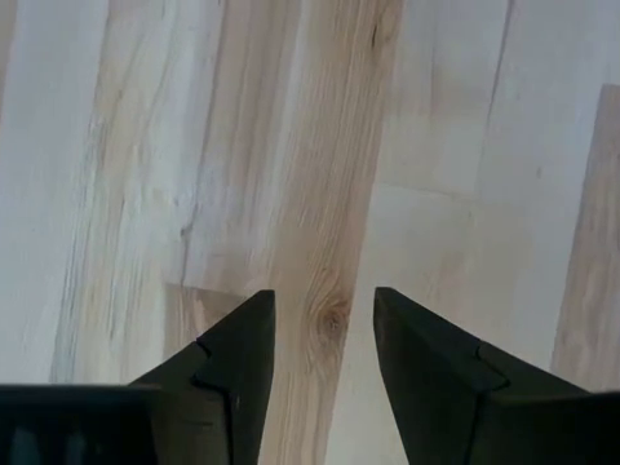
Would you say point (380, 114) sits under 4 inches away from the camera? Write 1 for yes and 0 for no.
Answer: 0
How far off is point (30, 198) from whoever took this picture, in inches?
Answer: 7.4
Between point (380, 114) and point (319, 390), what's the distance, in inches?
Answer: 4.9
Estimate how far from the lens point (242, 270) is. Measure in inches.
Answer: 7.3
From where this photo was taken, how far away is point (584, 102), in inches?
Answer: 7.2
Along the viewing direction, how far away is point (282, 437), in inches?
Answer: 7.3
